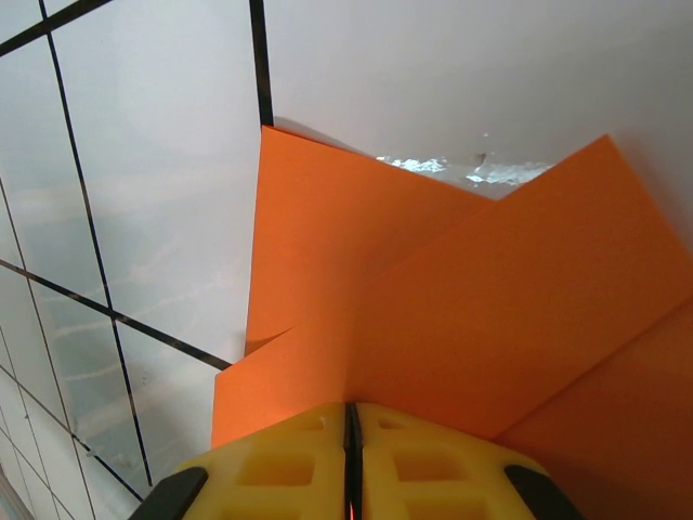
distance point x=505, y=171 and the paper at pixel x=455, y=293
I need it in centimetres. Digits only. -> 2.2
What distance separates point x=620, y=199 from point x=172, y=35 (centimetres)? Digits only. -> 9.8
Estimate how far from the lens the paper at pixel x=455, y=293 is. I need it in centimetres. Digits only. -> 7.2
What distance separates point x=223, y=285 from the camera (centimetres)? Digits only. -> 11.2
